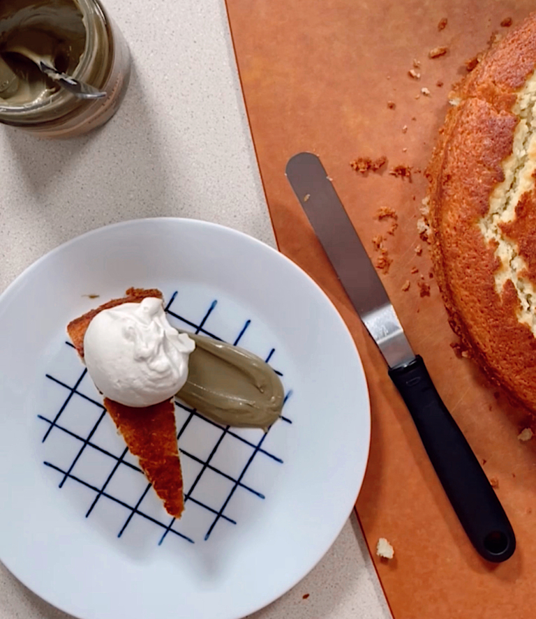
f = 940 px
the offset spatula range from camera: 492mm
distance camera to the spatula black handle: 493mm
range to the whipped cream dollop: 459mm
